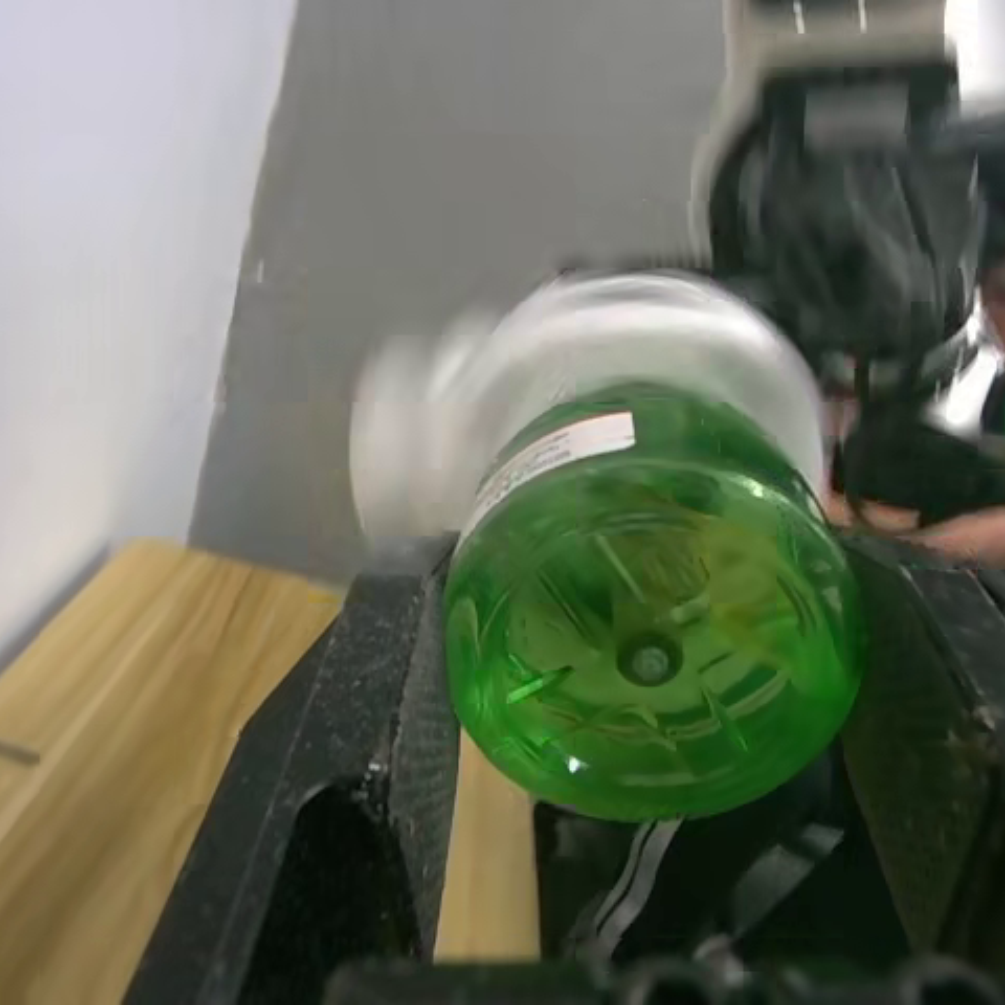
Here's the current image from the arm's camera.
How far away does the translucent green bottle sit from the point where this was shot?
8.3 cm
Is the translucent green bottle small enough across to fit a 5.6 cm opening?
Yep
